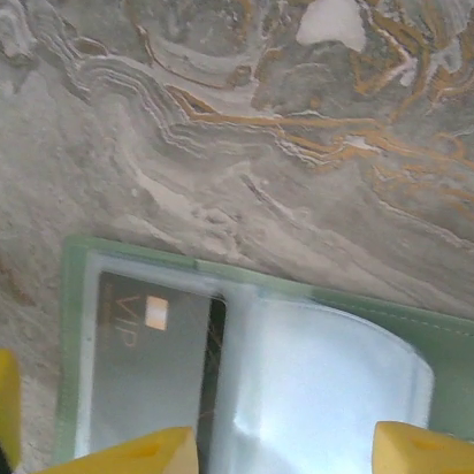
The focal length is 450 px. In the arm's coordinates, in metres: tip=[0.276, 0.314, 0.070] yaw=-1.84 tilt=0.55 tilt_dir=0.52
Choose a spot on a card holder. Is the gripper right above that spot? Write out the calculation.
Card holder: pixel (463, 357)
Going straight down, the gripper lands at: (350, 376)
Error right in the image ~ 0.033 m
Error up in the image ~ 0.009 m
Image right, in the arm's axes = (cos(yaw), sin(yaw)) = (cos(-1.84), sin(-1.84)) = (-0.266, -0.964)
Image up, in the arm's axes = (-sin(yaw), cos(yaw)) = (0.964, -0.266)
Move = error right * image right + error up * image up = 0.033 * (-0.266, -0.964) + 0.009 * (0.964, -0.266) = (0.000, -0.034) m
New position = tip + move = (0.276, 0.314) + (0.000, -0.034) = (0.276, 0.280) m
Length of the move = sqrt(0.000**2 + (-0.034)**2) = 0.034 m
Lined up (within 0.02 m)? 0.034 >= 0.02, so no
